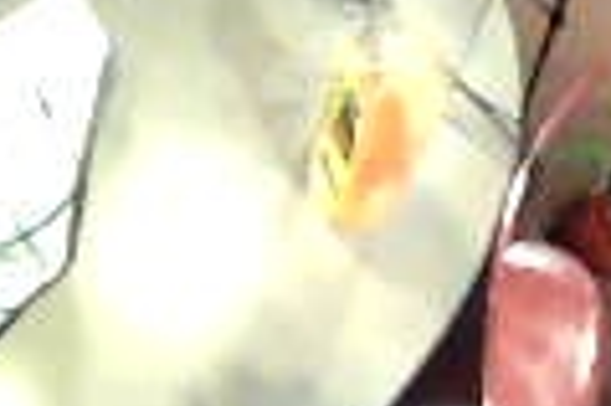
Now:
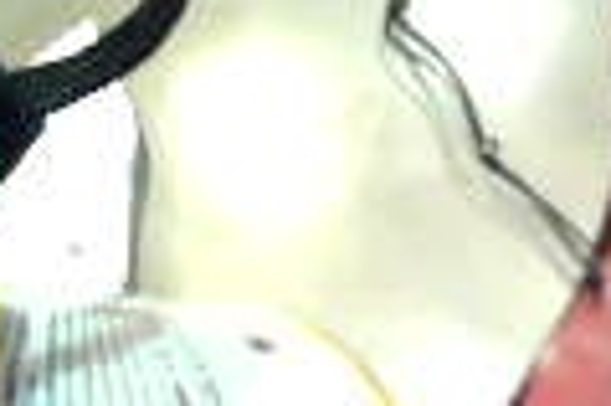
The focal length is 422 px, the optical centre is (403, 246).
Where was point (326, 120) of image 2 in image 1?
[276, 43]
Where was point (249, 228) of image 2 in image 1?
[212, 118]
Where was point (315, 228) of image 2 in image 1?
[273, 115]
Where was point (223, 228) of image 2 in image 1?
[187, 120]
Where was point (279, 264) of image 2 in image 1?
[241, 143]
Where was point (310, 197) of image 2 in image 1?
[267, 93]
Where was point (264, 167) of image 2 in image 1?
[225, 74]
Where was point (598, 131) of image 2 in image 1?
[498, 54]
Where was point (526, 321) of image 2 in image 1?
[474, 182]
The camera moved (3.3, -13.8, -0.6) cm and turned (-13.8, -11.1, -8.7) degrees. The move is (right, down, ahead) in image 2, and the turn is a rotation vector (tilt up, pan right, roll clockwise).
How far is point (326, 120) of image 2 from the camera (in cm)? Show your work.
Match in image 1: (276, 43)
Lens distortion: too large to triangulate
Depth by eye ≈ 24.1 cm
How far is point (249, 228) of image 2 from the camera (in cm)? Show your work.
Match in image 1: (212, 118)
Lens distortion: too large to triangulate
Depth by eye ≈ 23.1 cm
